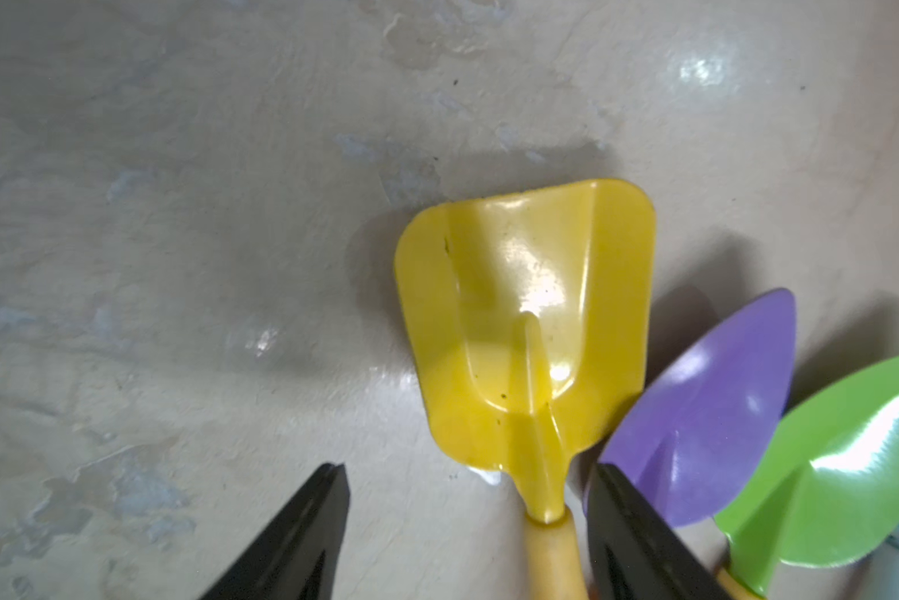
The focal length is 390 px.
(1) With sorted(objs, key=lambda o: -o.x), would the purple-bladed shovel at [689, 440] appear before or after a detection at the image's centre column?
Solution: Before.
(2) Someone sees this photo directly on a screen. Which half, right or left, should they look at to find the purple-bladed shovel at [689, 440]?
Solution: Right.
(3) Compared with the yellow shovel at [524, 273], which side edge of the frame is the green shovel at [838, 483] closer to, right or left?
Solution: Right.
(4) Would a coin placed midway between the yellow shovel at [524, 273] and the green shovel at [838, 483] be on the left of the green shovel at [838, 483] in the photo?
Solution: Yes.
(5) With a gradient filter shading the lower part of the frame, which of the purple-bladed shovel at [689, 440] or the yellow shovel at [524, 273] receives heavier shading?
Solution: The purple-bladed shovel.
